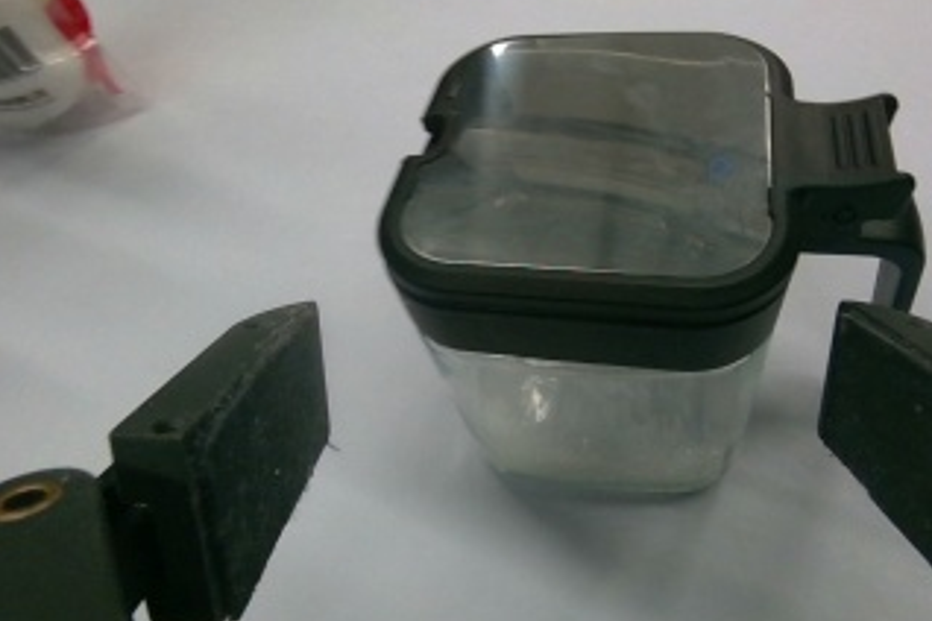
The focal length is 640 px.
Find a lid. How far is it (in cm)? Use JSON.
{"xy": [616, 194], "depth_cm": 11.3}
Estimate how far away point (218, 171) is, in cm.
28.4
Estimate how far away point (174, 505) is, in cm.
6.5
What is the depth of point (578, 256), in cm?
10.6
